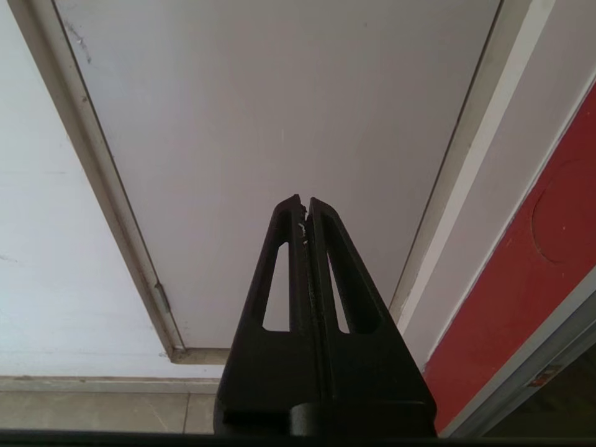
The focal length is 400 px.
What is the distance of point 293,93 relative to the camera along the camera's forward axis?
0.540 m

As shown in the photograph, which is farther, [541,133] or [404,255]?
[404,255]

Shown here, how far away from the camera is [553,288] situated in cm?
58.0

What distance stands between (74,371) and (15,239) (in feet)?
1.951

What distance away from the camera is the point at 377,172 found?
25.48 inches

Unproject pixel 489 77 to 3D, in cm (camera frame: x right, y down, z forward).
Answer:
(24.7, -18.9, 53.9)

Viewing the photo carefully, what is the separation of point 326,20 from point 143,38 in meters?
0.219

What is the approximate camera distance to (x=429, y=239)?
0.769 m

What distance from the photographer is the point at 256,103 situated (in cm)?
54.8

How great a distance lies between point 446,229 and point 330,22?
40.6cm

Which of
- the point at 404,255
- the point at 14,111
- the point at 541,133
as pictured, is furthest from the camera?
the point at 404,255

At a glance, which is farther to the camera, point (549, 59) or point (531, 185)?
point (531, 185)

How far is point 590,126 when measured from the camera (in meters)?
0.515

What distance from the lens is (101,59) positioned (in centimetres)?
49.3

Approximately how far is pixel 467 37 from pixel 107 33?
17.00 inches

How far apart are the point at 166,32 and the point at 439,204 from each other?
0.499 m

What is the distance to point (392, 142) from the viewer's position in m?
0.606

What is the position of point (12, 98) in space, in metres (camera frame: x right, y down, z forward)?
(-0.368, -0.162, 0.495)

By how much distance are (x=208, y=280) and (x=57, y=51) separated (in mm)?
505

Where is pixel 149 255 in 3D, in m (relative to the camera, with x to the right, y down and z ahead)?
(-0.292, 0.063, 0.780)

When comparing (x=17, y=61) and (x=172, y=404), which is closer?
(x=17, y=61)

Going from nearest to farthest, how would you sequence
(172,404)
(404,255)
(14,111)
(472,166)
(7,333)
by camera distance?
(14,111) < (472,166) < (404,255) < (7,333) < (172,404)

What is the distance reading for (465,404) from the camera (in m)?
0.840
